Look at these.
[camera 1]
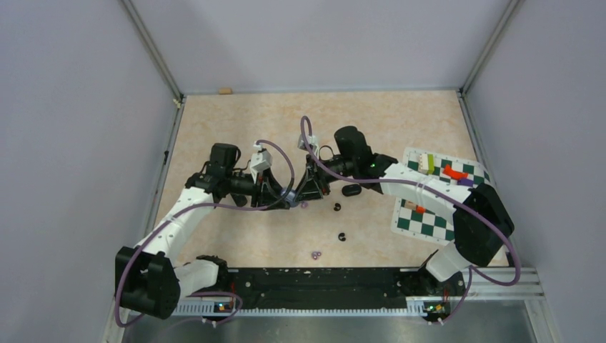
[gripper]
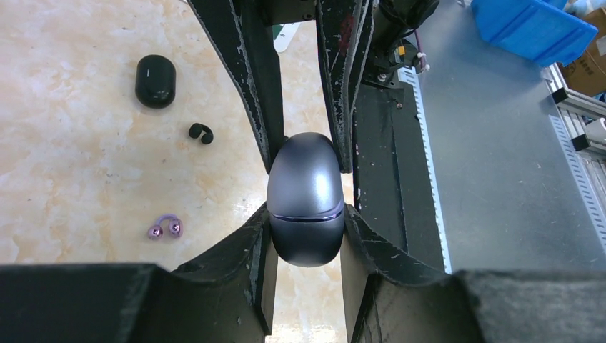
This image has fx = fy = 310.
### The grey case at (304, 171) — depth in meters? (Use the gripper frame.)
0.111 m

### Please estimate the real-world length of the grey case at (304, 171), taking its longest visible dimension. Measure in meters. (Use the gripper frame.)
0.051 m

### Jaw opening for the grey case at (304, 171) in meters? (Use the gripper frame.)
0.028 m

